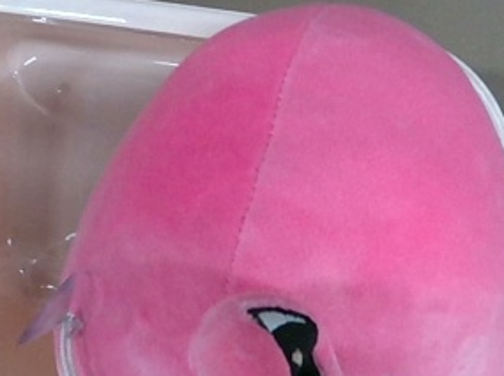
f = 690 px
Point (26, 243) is 0.0 centimetres above the table.
